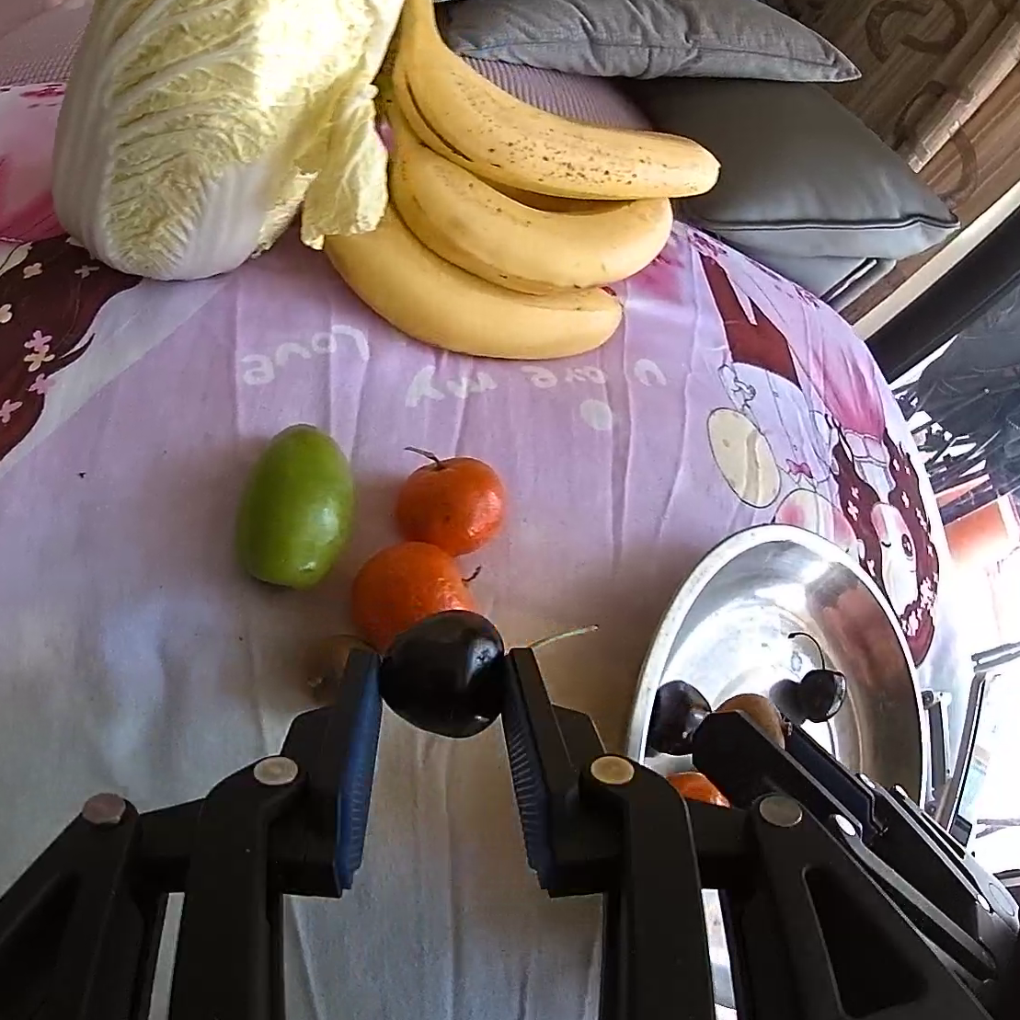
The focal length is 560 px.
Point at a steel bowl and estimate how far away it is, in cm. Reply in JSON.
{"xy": [888, 616], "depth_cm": 23.5}
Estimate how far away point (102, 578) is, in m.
0.16
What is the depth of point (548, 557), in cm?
21.4
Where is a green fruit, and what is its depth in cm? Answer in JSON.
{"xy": [297, 506], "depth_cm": 16.0}
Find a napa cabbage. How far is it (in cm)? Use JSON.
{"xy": [225, 83], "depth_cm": 11.3}
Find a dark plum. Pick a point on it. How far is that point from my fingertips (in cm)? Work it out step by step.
Where the fingertips would meet: at (434, 668), depth ≈ 13.1 cm
Dark plum: at (444, 682), depth ≈ 11.1 cm
Ahead = object depth − fingertip depth = 11.1 − 13.1 = -2.0 cm
Right of the fingertips ≈ 0.2 cm
Down from the fingertips ≈ -0.2 cm
Total distance = √(ahead² + right² + down²) = √((-2.0)² + 0.2² + (-0.2)²) = 2.0 cm
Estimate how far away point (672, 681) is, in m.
0.20
